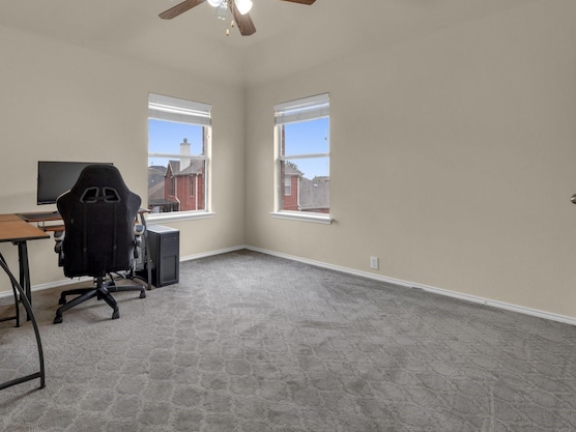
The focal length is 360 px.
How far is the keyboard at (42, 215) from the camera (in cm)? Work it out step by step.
Opposite edges: (21, 217), (59, 214)
True size: about 33.4 cm
Size in the image = sqrt((59 - 21)^2 + (217 - 214)^2) = 38 px
Depth = focal length * true size / size in the image = 360 * 33.4 / 38 = 316.4 cm
